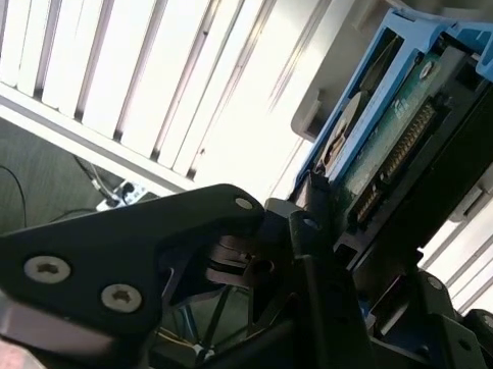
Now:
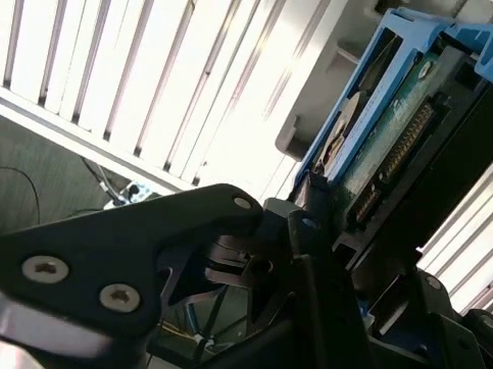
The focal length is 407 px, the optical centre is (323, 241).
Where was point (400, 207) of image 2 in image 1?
moved
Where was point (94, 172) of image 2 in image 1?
[86, 169]
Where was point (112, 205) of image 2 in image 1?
[106, 204]
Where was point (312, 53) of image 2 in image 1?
[341, 5]
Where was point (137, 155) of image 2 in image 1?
[117, 141]
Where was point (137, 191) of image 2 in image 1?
[132, 189]
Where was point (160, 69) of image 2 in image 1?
[144, 29]
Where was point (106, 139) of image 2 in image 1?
[78, 120]
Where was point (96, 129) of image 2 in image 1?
[65, 108]
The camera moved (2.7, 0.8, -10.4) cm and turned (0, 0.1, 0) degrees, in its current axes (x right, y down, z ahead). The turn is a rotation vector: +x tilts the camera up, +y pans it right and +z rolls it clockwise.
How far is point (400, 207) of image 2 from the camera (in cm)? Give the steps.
Match in image 1: it moved, so can't triangulate
Depth by eye ≈ 12.0 cm
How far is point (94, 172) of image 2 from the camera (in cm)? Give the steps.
Match in image 1: (86, 169)
Lens distortion: small
With the camera's turn undone = (86, 169) rotated by (0, -0.1, 0) degrees = (85, 169)
Shift in x = 85 − 94 = -9 px, too small to triangulate
Depth by eye ≈ 144.7 cm
